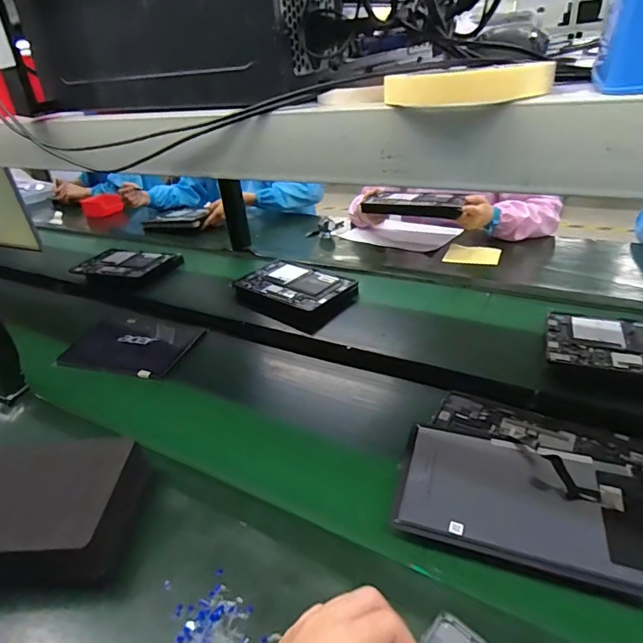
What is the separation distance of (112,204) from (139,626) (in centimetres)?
159.6

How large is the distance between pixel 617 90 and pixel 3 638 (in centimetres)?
71.4

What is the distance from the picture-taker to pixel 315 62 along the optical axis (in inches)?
13.91

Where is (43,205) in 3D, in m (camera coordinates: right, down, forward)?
(-1.259, -0.528, 2.029)

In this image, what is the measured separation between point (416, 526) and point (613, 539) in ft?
0.623

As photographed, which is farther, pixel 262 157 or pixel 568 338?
pixel 568 338

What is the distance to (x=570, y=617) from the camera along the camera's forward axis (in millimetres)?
464

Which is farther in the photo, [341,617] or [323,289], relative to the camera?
[323,289]

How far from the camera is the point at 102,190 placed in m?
1.862

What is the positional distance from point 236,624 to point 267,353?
47.6cm

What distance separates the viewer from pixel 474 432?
63.6 cm

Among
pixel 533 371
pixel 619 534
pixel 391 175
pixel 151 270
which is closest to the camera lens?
pixel 391 175

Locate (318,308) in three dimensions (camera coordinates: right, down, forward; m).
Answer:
(-0.007, -0.030, 0.966)

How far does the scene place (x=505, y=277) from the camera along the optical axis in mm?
1281

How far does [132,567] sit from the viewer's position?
1.778 feet

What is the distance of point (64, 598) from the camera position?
521 millimetres

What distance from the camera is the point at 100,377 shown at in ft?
2.823

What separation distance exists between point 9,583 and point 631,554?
2.146 ft

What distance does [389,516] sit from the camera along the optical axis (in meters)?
0.550

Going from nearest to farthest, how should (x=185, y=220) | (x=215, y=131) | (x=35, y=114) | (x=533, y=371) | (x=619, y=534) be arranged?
(x=215, y=131) < (x=35, y=114) < (x=619, y=534) < (x=533, y=371) < (x=185, y=220)

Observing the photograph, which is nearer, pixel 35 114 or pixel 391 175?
pixel 391 175

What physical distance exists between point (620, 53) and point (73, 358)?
986 millimetres

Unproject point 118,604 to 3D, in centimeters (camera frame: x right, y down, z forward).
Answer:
(-21.8, 30.2, 51.1)
